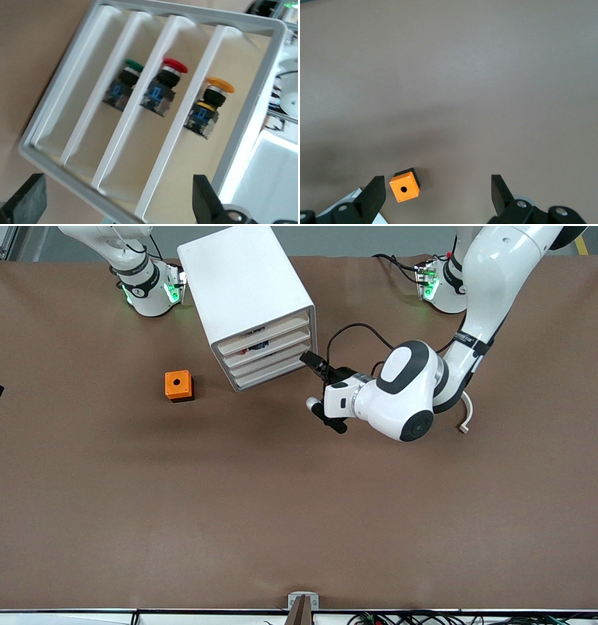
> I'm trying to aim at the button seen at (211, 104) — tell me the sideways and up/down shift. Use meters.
right by 0.109 m / up by 0.036 m
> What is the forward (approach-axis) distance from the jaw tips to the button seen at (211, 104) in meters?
0.160 m
